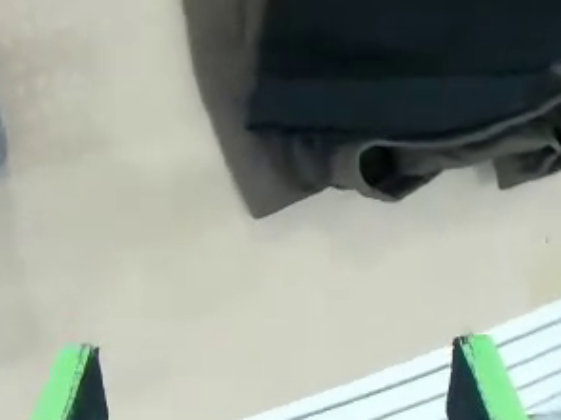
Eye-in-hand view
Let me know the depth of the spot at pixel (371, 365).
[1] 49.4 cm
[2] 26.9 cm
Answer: 1
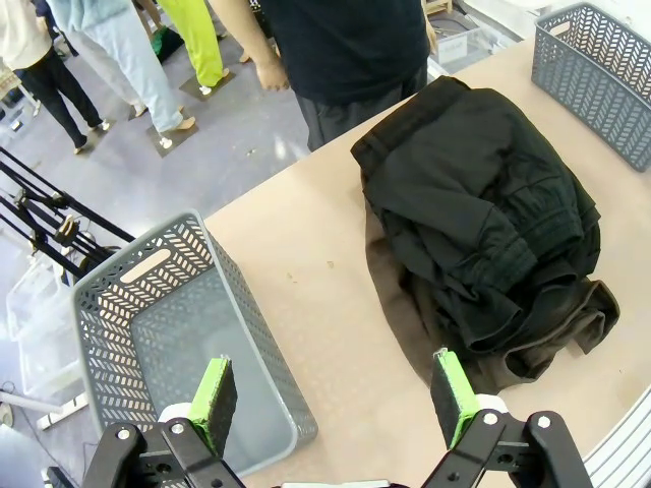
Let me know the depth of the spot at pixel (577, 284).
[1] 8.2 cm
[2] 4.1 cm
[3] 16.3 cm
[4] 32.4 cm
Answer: 4
